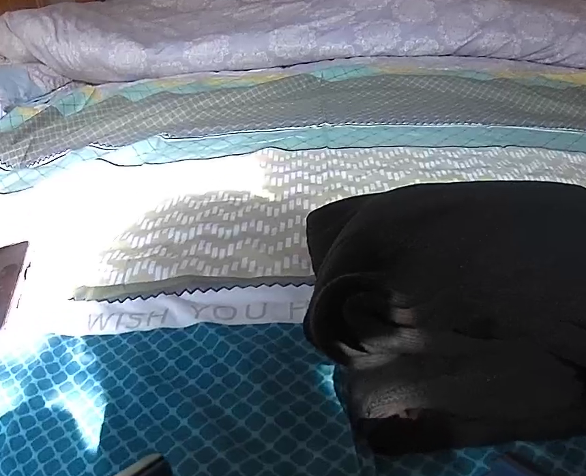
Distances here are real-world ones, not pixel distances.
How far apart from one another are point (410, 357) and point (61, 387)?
21.2 centimetres

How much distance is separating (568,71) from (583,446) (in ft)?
3.130

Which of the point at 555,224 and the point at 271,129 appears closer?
the point at 555,224

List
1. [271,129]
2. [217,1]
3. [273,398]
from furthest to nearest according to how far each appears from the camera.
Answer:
[217,1], [271,129], [273,398]

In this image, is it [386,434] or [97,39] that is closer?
[386,434]

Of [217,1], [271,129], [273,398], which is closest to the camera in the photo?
[273,398]

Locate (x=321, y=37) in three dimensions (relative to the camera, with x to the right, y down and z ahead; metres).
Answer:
(0.054, -0.447, 1.062)

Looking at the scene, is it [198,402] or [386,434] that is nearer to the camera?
[386,434]

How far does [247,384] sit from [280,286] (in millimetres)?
95

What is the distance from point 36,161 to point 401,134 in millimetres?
495

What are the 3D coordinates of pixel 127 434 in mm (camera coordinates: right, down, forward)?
(-91, 101, 248)

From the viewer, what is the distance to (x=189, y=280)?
0.372 meters

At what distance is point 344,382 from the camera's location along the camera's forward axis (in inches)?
10.22

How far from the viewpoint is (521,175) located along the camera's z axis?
51.7 cm

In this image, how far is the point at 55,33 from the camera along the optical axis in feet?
3.613

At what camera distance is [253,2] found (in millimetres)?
1275

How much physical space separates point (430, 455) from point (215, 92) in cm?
69.9

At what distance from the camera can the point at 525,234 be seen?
26.9 cm

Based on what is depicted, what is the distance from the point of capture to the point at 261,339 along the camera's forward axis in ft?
1.010

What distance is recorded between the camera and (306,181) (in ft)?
1.703

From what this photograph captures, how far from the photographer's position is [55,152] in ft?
2.187

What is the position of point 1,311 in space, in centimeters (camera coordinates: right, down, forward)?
(-23.5, 4.7, 35.7)
